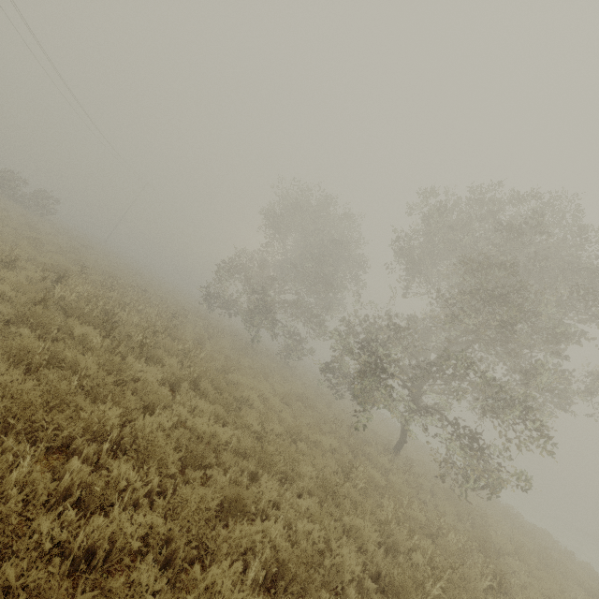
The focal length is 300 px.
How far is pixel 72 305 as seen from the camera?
8.69 m

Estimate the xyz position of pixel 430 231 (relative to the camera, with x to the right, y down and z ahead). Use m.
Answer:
(6.46, -3.36, 14.83)

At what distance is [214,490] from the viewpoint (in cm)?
433

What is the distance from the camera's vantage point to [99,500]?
3.43 m

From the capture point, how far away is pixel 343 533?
5398mm

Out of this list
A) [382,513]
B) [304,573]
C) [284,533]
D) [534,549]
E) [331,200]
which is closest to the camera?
[304,573]

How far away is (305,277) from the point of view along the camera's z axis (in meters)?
23.4

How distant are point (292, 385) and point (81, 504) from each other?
12.6 m

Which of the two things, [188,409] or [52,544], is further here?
[188,409]

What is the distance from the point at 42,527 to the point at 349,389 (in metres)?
15.9

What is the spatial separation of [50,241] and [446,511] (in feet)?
73.3

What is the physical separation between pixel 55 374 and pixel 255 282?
18740mm

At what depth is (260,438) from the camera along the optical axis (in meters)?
8.10

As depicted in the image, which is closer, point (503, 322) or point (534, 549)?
point (503, 322)

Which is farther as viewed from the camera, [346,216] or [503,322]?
[346,216]

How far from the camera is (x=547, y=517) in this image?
3438 centimetres

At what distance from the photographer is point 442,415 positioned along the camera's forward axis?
42.4ft

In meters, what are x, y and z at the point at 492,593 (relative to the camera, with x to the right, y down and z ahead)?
(4.14, 6.30, 6.41)

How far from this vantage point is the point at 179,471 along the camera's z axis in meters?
5.07

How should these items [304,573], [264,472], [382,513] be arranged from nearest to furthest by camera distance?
1. [304,573]
2. [264,472]
3. [382,513]

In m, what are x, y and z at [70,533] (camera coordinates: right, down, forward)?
(-2.11, 2.17, 2.77)

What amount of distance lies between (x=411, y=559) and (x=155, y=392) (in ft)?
20.9
